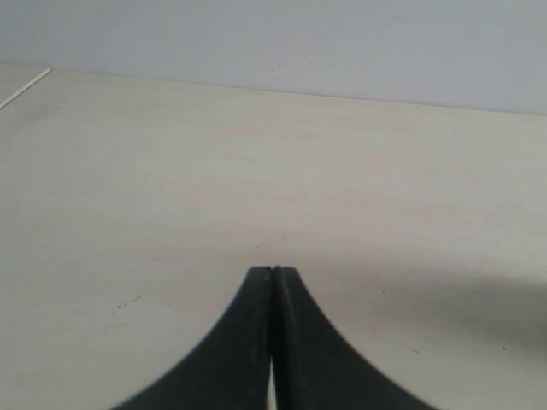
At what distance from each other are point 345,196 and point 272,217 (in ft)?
0.290

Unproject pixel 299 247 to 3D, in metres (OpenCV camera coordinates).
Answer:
(0.025, 0.055, 0.379)

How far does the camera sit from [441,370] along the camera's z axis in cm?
29.2

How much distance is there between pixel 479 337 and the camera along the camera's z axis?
1.036ft

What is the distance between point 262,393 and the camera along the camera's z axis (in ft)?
0.206

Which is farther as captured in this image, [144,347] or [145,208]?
[145,208]

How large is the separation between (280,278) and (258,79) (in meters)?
0.579

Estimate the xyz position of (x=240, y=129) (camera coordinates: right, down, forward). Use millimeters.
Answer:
(-41, -75, 552)

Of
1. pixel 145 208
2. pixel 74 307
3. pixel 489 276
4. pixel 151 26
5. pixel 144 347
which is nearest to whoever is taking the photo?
pixel 144 347

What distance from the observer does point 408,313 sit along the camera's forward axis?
0.329 m

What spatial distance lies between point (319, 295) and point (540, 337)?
0.549 ft

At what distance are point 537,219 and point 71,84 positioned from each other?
0.629 m

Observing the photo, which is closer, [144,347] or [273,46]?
[144,347]

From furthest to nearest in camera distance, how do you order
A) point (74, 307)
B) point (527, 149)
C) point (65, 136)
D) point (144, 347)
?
point (527, 149) > point (65, 136) > point (74, 307) > point (144, 347)

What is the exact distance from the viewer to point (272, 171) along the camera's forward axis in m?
0.477

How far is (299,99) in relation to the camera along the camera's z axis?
0.644 metres

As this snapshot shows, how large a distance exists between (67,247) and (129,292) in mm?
79

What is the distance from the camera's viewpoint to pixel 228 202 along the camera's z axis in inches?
16.74

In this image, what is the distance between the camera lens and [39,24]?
0.628 meters

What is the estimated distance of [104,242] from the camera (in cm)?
36.7

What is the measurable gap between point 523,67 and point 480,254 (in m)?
0.373

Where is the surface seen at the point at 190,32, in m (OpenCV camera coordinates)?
(-0.119, -0.224, 0.617)

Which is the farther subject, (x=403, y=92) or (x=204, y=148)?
(x=403, y=92)
